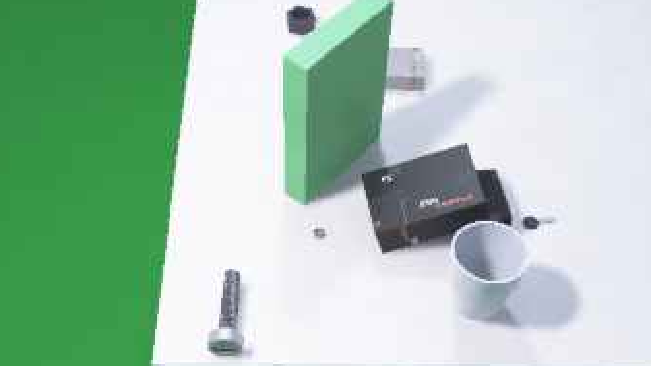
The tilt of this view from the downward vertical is 42°.
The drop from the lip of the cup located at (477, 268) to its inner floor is 9 centimeters.
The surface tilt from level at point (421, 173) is 18°.
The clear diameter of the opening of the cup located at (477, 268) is 8 centimeters.
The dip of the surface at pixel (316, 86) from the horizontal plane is 90°.
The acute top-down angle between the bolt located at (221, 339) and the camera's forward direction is 1°.
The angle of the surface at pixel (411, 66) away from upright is 89°.
